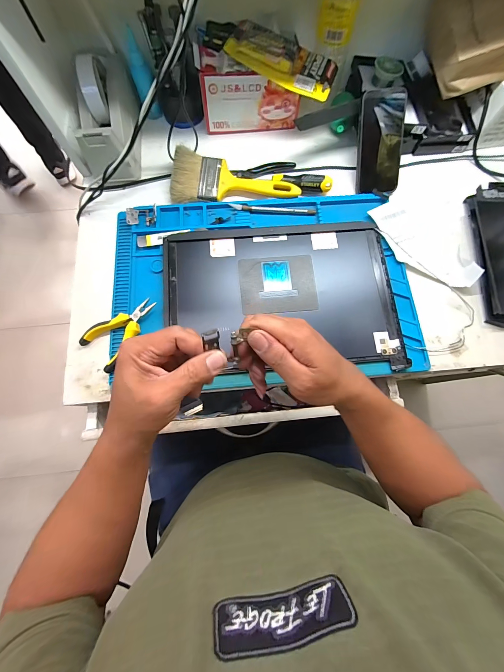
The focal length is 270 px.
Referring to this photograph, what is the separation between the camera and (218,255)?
44.0 cm

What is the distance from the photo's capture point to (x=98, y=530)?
0.909 ft

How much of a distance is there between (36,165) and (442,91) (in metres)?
1.589

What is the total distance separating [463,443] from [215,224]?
1.354m

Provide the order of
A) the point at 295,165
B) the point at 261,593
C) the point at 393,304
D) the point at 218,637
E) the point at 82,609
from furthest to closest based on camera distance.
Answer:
the point at 295,165
the point at 393,304
the point at 82,609
the point at 261,593
the point at 218,637

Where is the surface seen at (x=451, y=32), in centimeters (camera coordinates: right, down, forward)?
(31.1, -47.2, 41.7)

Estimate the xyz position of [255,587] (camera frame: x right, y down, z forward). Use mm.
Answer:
(3, 196, 208)

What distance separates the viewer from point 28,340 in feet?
4.140

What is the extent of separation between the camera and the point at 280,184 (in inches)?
18.38

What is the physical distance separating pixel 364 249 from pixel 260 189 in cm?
20.8

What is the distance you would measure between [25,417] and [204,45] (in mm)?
1444

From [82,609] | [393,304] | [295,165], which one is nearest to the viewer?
[82,609]

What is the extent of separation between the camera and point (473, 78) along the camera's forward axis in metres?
0.435

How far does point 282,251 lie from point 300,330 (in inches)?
9.13

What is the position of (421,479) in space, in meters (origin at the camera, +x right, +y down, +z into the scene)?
(0.196, 0.167, 0.311)

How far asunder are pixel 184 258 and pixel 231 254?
0.077 m

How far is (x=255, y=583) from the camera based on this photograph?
0.212m

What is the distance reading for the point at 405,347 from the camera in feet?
1.333

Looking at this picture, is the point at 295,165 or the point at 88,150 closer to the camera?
the point at 88,150

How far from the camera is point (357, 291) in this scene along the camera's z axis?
1.425ft

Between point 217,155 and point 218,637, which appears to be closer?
point 218,637

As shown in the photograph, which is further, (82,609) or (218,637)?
(82,609)

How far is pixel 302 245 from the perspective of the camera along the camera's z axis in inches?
17.67
